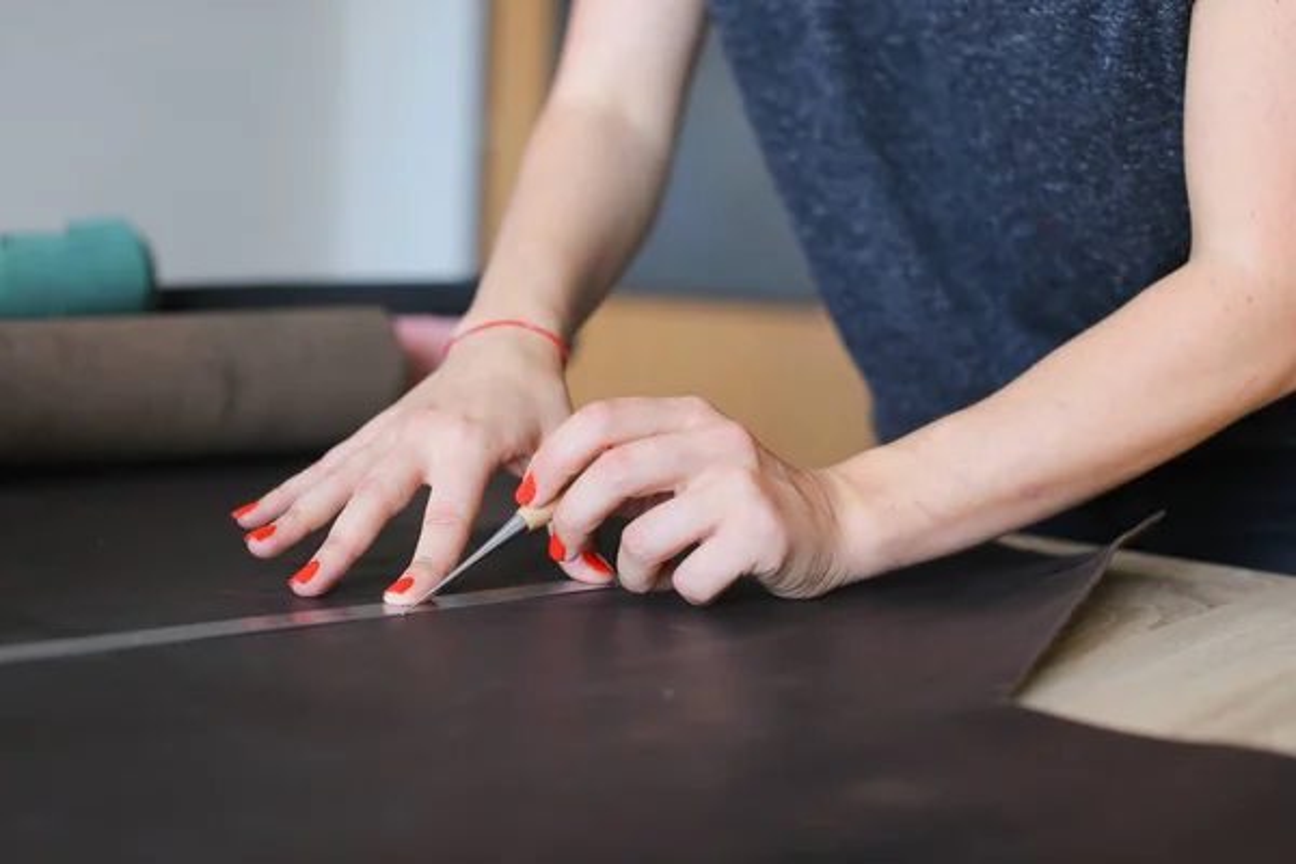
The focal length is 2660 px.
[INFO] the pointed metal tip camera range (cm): 112.6
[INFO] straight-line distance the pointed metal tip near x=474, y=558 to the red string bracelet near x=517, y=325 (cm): 19.0
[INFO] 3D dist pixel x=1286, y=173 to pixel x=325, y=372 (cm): 57.1
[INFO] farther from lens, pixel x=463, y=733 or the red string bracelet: red string bracelet
